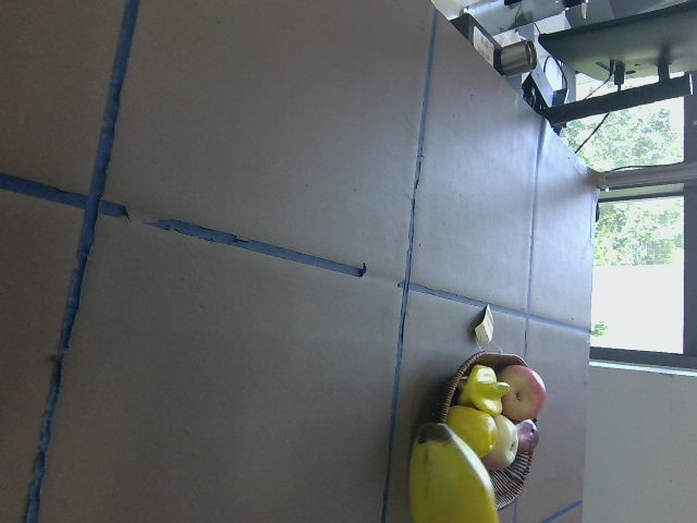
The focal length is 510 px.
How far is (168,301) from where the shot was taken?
0.401 m

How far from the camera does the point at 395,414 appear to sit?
628 mm

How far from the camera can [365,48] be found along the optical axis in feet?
1.947

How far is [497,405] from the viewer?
68.3 centimetres

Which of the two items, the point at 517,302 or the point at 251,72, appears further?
the point at 517,302

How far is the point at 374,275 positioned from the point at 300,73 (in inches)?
9.34

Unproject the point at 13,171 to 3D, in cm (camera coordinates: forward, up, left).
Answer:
(32.2, 5.9, 21.4)

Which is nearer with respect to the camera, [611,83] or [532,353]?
[532,353]

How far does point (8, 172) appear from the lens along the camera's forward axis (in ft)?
1.049

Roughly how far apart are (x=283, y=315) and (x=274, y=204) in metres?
0.108

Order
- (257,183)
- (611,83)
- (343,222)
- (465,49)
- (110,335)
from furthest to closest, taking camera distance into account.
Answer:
(611,83)
(465,49)
(343,222)
(257,183)
(110,335)

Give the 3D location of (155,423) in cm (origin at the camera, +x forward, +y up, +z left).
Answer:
(39.1, -12.3, 15.0)

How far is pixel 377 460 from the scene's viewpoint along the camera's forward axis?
1.964 ft

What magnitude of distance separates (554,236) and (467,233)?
0.379 meters

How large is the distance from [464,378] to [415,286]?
0.151 meters

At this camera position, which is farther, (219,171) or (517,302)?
(517,302)

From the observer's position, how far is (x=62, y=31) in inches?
13.58

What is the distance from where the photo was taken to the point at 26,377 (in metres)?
0.326

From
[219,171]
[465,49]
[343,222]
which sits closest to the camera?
[219,171]

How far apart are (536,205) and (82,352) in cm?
85.5

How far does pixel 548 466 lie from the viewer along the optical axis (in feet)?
3.325

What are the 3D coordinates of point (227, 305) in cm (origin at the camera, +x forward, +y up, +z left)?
(44.3, -3.6, 10.7)

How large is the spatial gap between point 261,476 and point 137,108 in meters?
0.336
